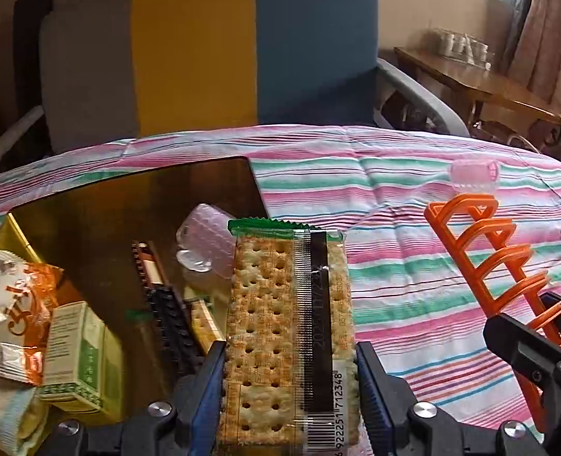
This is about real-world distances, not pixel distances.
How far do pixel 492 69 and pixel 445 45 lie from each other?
0.944 feet

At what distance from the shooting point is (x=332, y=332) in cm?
10.9

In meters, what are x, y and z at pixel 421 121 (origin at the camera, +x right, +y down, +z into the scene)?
(0.580, -0.459, 1.189)

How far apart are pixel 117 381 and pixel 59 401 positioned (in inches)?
2.07

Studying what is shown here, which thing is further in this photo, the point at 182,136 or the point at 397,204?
the point at 182,136

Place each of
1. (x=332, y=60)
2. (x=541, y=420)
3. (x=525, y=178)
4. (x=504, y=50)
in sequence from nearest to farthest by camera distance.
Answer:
(x=541, y=420)
(x=525, y=178)
(x=332, y=60)
(x=504, y=50)

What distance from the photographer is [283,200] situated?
33.8 centimetres

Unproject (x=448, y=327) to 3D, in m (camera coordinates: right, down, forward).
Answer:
(0.136, 0.078, 0.220)

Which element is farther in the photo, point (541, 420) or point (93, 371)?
point (93, 371)

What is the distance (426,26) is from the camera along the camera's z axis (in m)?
1.061

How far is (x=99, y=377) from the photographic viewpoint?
172 millimetres

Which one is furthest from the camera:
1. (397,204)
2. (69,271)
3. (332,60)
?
(332,60)

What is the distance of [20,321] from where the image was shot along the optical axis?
0.159m

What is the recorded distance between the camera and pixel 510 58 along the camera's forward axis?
1.052m

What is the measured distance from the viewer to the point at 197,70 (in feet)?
2.792

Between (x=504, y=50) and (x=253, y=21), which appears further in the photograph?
(x=504, y=50)

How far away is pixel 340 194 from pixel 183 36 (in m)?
0.783

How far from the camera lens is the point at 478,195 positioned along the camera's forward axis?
154 millimetres

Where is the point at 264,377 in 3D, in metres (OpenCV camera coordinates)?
(-0.006, 0.050, 0.098)

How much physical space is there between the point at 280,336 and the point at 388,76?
92.5 cm

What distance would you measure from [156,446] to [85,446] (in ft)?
0.072

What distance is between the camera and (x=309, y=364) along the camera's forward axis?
10.1 centimetres

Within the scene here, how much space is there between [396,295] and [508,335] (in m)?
0.143
